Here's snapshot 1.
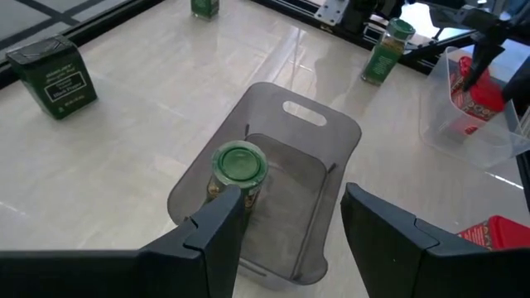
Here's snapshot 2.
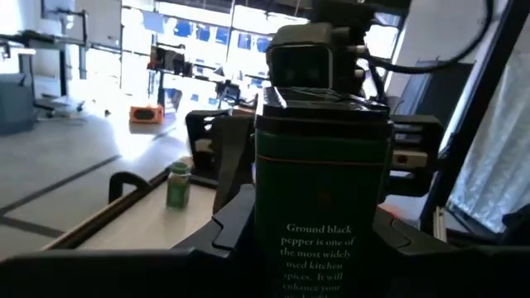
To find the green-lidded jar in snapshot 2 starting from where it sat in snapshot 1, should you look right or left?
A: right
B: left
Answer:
B: left
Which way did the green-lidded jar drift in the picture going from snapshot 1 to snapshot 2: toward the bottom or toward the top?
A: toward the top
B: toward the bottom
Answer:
B: toward the bottom
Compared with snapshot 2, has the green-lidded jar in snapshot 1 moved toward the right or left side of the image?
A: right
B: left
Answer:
A: right
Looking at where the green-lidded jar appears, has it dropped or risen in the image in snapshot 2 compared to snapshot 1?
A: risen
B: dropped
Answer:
B: dropped
